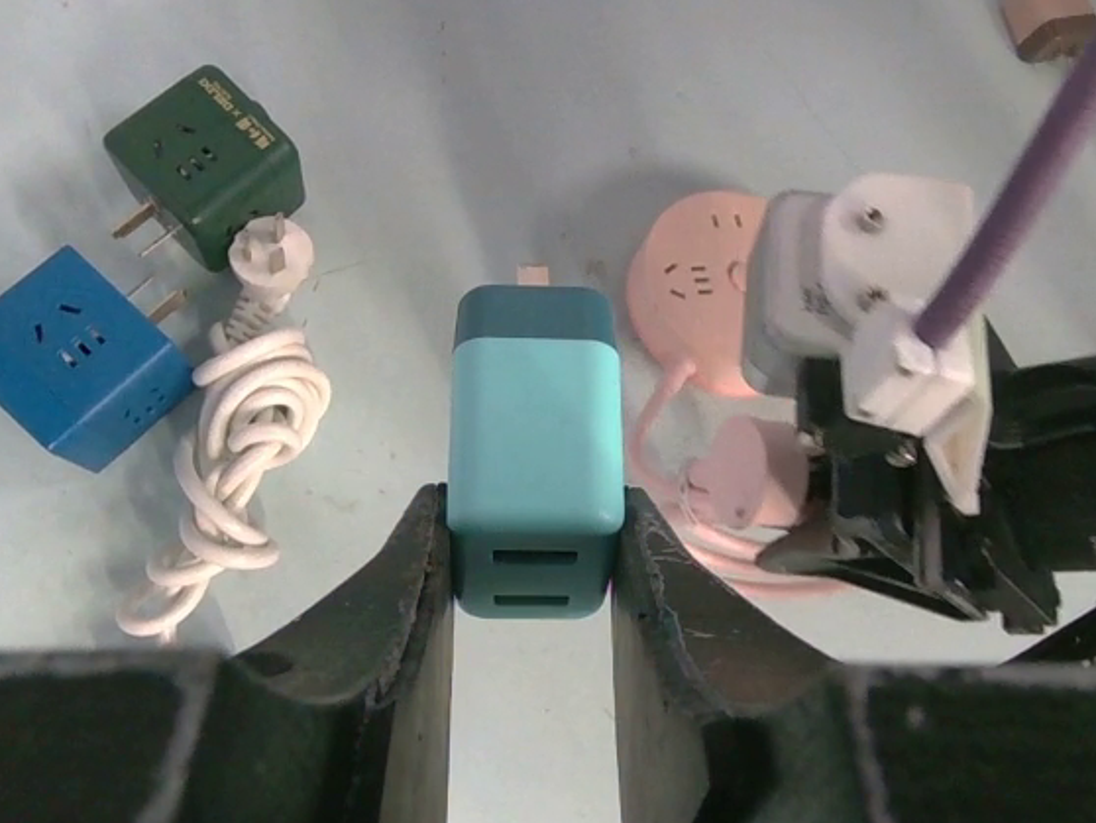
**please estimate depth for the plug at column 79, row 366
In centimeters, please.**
roughly 31 cm

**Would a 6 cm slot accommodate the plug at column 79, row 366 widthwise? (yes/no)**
no

